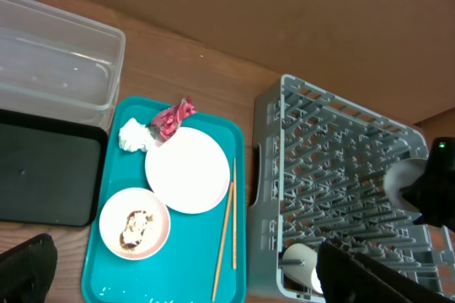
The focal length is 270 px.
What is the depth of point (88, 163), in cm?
51.5
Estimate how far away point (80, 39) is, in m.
0.550
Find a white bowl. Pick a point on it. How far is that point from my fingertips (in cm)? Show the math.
Where the fingertips would meet: pixel (185, 249), depth: about 9.5 cm
White bowl: pixel (133, 199), depth: about 49.1 cm
Forward = object depth - fingertip depth = 49.1 - 9.5 = 39.6 cm
Right of the fingertips: about -9.7 cm
Down from the fingertips: about 4.9 cm
Total distance = sqrt(forward^2 + right^2 + down^2) = sqrt(39.6^2 + (-9.7)^2 + 4.9^2) = 41.1 cm
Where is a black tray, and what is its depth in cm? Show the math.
Location: (10, 163)
Edges: (7, 220), (14, 112)
Size in the image = sqrt((14 - 7)^2 + (220 - 112)^2) = 108 px
Physical size: about 18.5 cm
Distance from the camera = focal length * physical size / size in the image = 270 * 18.5 / 108 = 46.2 cm
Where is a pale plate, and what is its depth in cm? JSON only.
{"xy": [188, 168], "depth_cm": 58.6}
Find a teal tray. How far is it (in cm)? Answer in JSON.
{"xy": [168, 278], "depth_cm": 49.3}
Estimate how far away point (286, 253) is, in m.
0.559
